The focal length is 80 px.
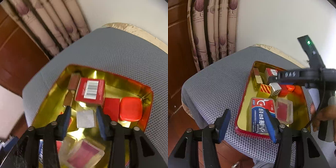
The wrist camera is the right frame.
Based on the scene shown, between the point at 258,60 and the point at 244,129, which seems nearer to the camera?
the point at 244,129

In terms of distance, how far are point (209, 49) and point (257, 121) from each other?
0.69m

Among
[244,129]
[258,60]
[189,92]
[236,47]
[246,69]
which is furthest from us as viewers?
[236,47]

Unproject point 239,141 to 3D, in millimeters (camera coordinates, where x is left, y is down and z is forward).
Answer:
(28, 142, 158)

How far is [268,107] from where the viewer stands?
19.0cm

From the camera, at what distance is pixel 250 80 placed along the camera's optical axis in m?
0.29

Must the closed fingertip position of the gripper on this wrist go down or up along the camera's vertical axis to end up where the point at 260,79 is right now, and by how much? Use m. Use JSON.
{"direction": "up", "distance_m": 0.056}

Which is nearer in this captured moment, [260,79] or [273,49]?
[260,79]

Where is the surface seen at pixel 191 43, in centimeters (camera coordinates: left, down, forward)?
(45.4, -32.3, 41.7)

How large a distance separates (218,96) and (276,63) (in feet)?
1.18

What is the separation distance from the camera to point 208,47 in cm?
56.0

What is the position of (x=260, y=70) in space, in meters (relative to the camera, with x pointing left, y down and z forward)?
(-0.036, -0.055, 0.320)

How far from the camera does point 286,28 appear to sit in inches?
16.91

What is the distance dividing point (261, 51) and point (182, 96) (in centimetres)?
54.0

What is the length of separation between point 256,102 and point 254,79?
4.41 inches

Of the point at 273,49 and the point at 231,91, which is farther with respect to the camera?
the point at 273,49

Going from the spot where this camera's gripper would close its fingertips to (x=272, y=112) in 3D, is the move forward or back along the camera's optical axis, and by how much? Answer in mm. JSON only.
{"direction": "forward", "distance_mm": 54}

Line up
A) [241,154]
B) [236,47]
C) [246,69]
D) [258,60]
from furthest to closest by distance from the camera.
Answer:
[236,47]
[241,154]
[258,60]
[246,69]

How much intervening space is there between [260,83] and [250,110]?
0.11 metres

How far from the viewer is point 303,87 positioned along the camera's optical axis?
0.34 m

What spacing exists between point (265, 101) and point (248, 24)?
68.6 cm

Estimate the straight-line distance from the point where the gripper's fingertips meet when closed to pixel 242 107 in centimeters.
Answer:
9.8

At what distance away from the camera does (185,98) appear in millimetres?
264

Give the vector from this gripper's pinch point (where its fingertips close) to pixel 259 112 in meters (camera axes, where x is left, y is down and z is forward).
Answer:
(-0.025, 0.024, 0.048)

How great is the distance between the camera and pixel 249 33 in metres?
0.61

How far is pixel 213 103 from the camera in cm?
21.5

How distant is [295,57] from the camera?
0.52 m
